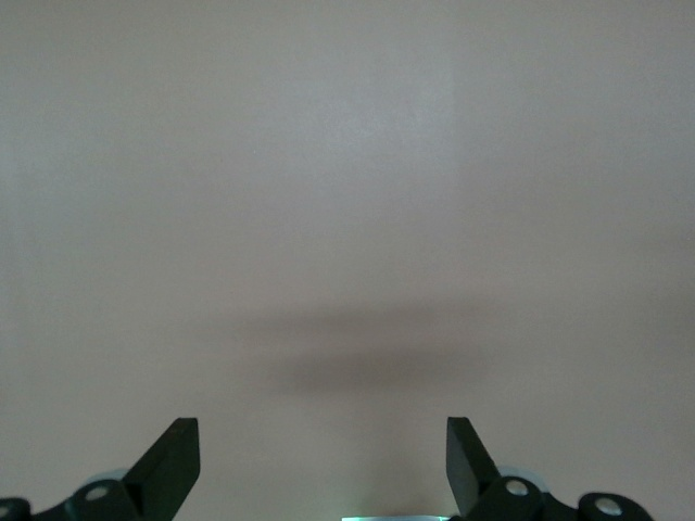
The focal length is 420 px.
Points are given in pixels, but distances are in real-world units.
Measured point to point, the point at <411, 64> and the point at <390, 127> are 3.3 in apart.
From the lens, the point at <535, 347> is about 23.6 in away.
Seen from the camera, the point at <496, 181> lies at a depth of 22.3 in.
